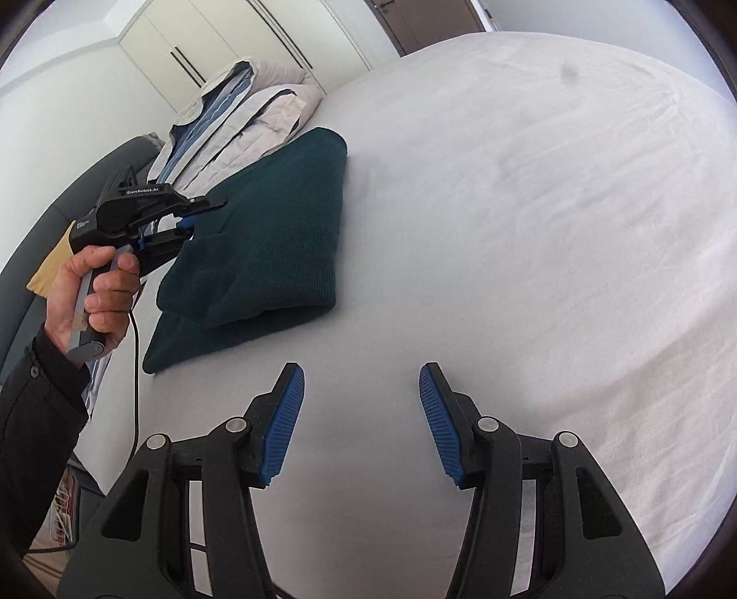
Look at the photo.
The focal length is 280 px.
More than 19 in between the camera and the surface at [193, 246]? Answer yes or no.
no

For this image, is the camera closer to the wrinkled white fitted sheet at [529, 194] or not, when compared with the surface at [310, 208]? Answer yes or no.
yes

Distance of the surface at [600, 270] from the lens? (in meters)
I'd estimate 0.105 m.

